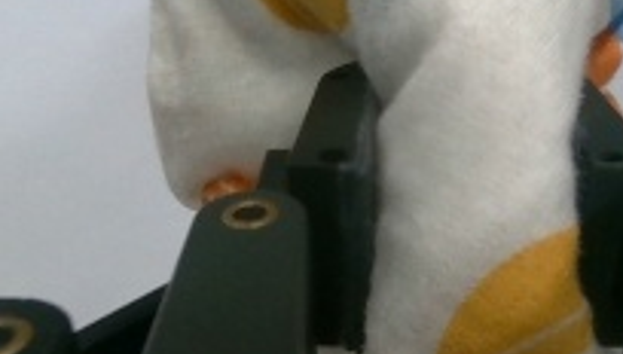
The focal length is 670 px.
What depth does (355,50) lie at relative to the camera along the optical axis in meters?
0.100

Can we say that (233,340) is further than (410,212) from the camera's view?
No

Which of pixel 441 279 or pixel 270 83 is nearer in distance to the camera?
pixel 441 279

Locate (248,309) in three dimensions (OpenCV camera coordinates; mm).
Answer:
(-6, 13, 65)

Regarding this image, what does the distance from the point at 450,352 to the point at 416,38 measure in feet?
0.133

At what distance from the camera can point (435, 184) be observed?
8.3 centimetres

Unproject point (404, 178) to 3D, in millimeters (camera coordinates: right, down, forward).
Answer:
(12, 0, 86)

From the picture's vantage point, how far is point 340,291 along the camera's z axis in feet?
0.286

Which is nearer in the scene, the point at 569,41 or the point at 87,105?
the point at 569,41

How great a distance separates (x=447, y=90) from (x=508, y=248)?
2.1 centimetres

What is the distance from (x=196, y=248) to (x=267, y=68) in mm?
45

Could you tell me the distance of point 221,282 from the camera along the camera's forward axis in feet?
0.227

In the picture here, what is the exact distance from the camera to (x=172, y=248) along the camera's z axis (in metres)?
0.211

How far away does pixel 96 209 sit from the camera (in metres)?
0.219

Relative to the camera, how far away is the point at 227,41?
11.1 cm

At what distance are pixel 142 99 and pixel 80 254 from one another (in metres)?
0.061

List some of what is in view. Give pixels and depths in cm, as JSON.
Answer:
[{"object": "white cloth", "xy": [426, 13], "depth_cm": 8.4}]

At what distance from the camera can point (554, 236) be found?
0.260ft
